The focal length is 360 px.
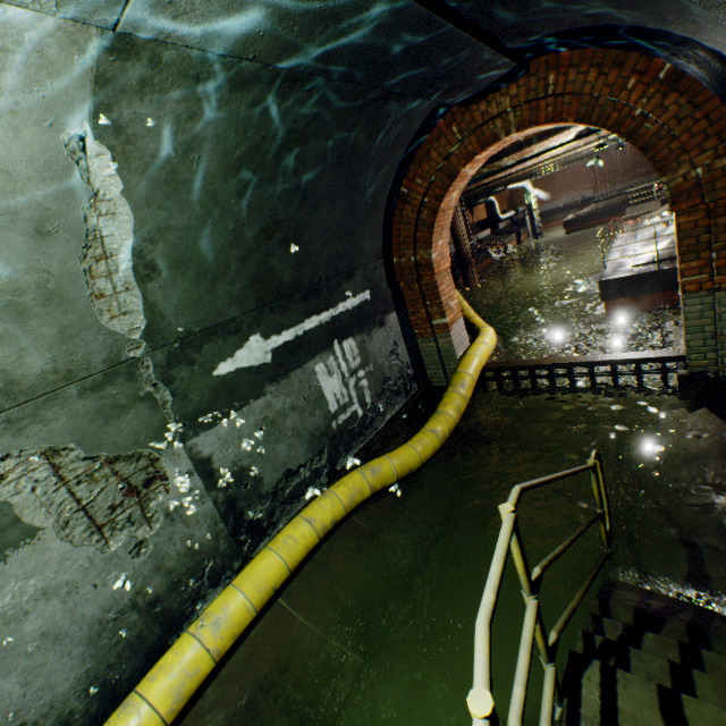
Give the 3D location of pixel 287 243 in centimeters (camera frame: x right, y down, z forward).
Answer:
(-90, -142, 432)

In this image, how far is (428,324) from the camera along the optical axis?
6664mm

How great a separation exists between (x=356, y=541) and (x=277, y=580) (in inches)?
42.1

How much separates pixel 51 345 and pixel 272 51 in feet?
8.37

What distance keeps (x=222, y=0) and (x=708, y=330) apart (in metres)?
5.89

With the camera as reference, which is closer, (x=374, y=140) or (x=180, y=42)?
(x=180, y=42)

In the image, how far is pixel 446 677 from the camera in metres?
3.03

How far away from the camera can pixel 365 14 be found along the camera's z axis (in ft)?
7.24

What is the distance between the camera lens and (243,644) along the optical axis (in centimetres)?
351

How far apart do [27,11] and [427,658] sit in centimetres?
487

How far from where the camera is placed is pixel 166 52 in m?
2.05

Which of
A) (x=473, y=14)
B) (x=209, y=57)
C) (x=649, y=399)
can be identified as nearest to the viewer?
(x=209, y=57)

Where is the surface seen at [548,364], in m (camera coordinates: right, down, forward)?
(3.11, 0.03, 6.09)

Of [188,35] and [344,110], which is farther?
[344,110]

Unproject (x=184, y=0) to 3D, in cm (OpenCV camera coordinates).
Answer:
(-82, -166, 166)

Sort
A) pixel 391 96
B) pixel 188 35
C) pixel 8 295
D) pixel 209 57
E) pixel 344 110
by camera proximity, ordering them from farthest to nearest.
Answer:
pixel 391 96
pixel 344 110
pixel 8 295
pixel 209 57
pixel 188 35

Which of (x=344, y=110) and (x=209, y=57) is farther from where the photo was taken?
(x=344, y=110)

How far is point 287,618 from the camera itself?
3723mm

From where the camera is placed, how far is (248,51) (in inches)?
85.4

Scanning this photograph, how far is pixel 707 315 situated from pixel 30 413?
7.03 m

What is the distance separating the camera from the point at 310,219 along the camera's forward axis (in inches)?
175

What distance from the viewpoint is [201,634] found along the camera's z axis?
10.5ft

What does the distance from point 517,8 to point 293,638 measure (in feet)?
19.1
